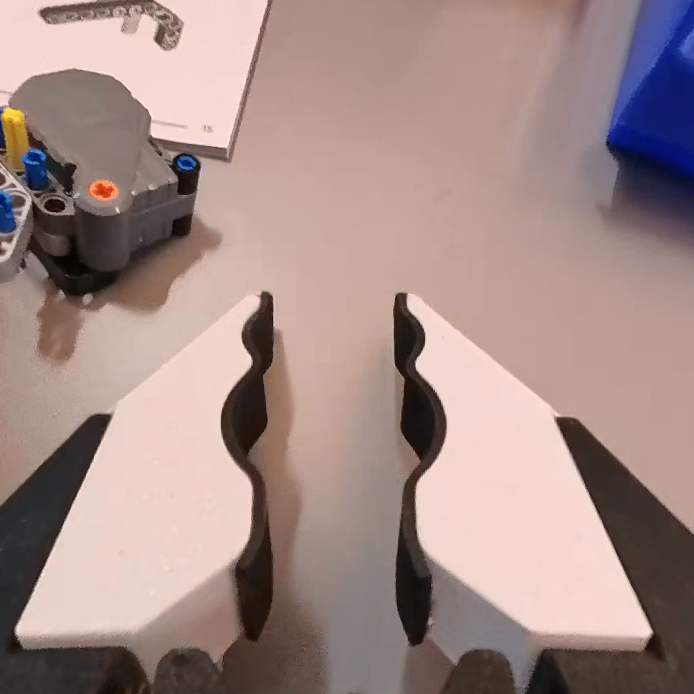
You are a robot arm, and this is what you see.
Need depth of the spot at (437, 436) from the camera.
A) 9.0 centimeters
B) 6.3 centimeters
C) 4.5 centimeters
Answer: A
From this vantage point, how far off is the spot at (410, 632)?
A) 23.6 centimeters
B) 12.8 centimeters
Answer: B
From the spot at (402, 3), how far is the spot at (437, 436)?
A) 4.1 centimeters
B) 18.4 centimeters
C) 8.7 centimeters
Answer: B
Which has the larger distance to the camera, the spot at (482, 237) or the spot at (402, 3)?
A) the spot at (402, 3)
B) the spot at (482, 237)
Answer: A
What is the depth value of the spot at (623, 236)?
A) 10.3 centimeters
B) 18.8 centimeters
Answer: B
Along the viewing direction, how far away is the spot at (609, 153)?
A) 13.5 centimeters
B) 19.9 centimeters
Answer: B
